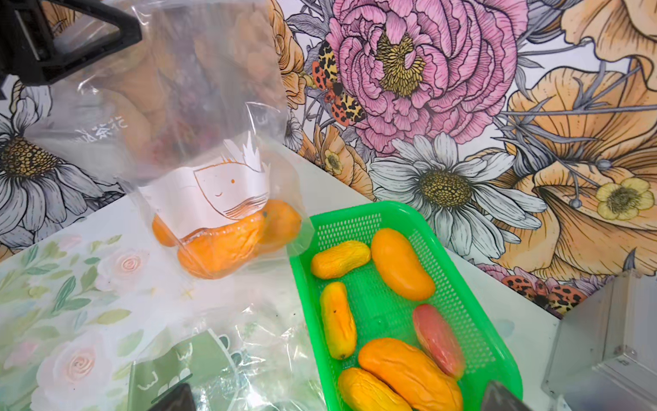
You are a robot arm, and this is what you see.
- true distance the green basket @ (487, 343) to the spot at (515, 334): 14.9 cm.
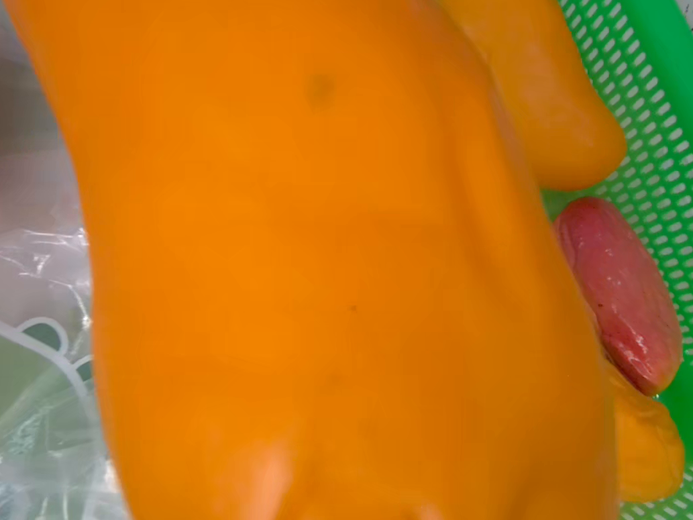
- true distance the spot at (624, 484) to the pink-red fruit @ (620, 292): 9.9 cm.
